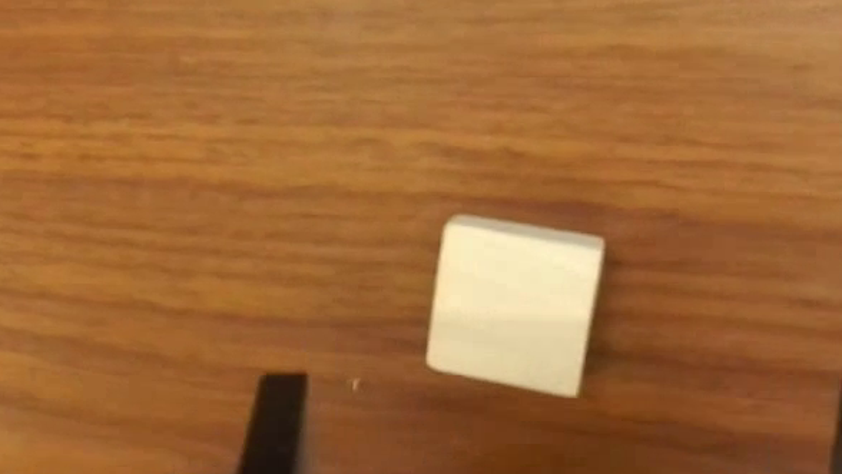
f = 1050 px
How wide is the small flat wooden block, so I know how far to open the claw? Answer in a sentence.
Answer: The width of the small flat wooden block is 3.3 cm.
How far from the camera would you say the small flat wooden block is? Answer in a sentence.
Answer: The small flat wooden block appears at a camera distance of 21.5 cm.
